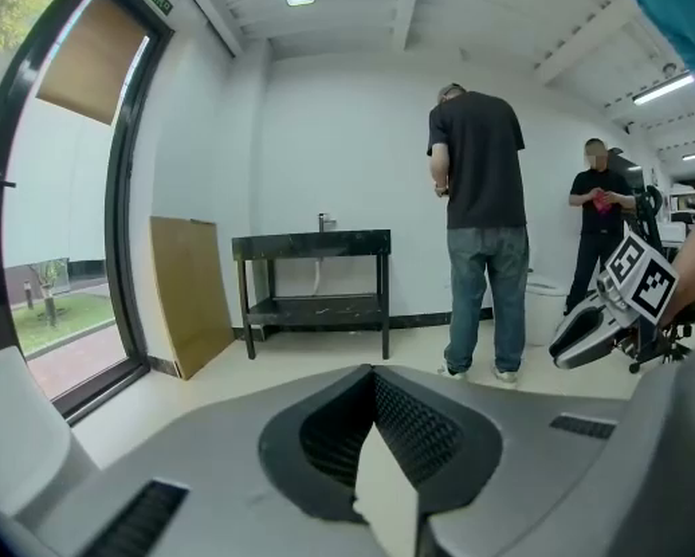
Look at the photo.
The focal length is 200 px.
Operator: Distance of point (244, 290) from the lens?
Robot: 133.0 centimetres.
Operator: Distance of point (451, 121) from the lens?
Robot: 68.1 centimetres.
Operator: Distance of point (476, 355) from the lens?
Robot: 120.6 centimetres.
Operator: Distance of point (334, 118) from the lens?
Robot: 149.2 centimetres.
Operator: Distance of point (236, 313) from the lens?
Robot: 166.7 centimetres.
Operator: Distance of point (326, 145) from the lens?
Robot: 154.3 centimetres.
